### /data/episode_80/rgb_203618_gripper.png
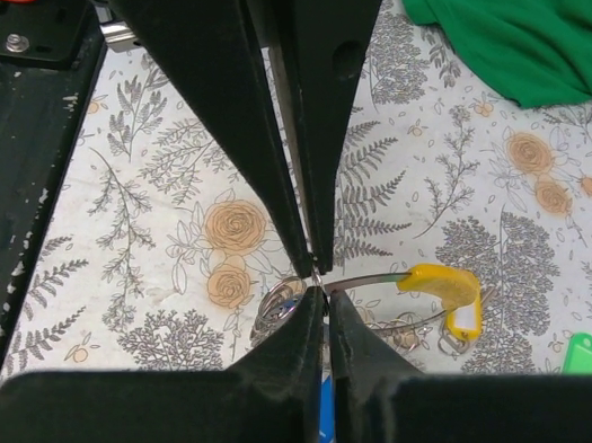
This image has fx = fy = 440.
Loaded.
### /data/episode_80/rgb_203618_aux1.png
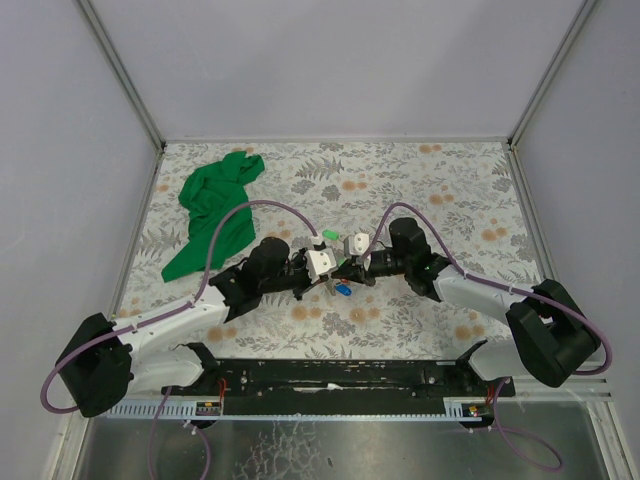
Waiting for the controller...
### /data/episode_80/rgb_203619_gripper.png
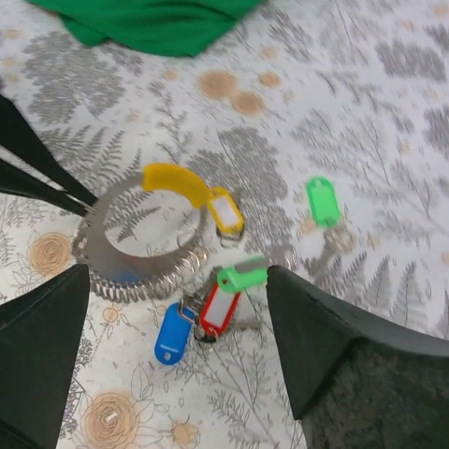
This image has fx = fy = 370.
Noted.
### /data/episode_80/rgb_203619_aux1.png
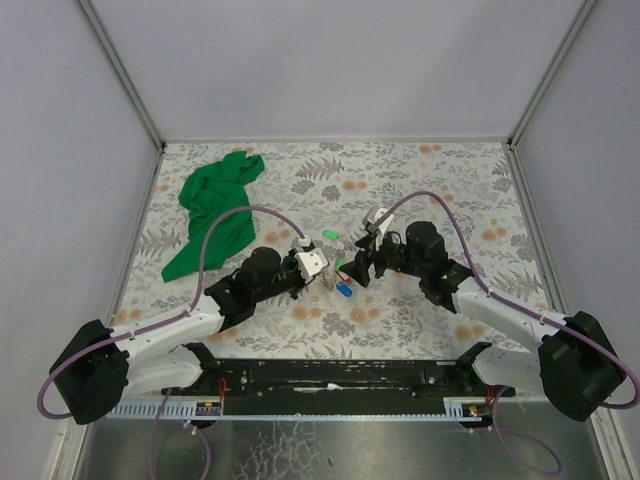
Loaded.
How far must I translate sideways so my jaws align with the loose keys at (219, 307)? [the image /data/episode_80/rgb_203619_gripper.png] The lateral move that lines the hand up with the loose keys at (219, 307) is 3.2 cm right.
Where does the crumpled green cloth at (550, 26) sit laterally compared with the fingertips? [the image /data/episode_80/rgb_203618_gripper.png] Measured left/right from the fingertips, the crumpled green cloth at (550, 26) sits 18.2 cm right.
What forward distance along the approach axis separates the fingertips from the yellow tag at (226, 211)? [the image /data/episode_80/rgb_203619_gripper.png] The yellow tag at (226, 211) lies ahead of the gripper tips, along the gripper axis, by 13.2 cm.
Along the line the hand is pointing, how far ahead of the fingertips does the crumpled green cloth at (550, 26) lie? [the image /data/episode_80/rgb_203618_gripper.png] Along the gripper's pointing direction, the crumpled green cloth at (550, 26) lies ahead of the fingertips by 28.7 cm.
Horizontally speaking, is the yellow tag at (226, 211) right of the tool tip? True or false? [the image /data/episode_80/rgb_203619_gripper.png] True
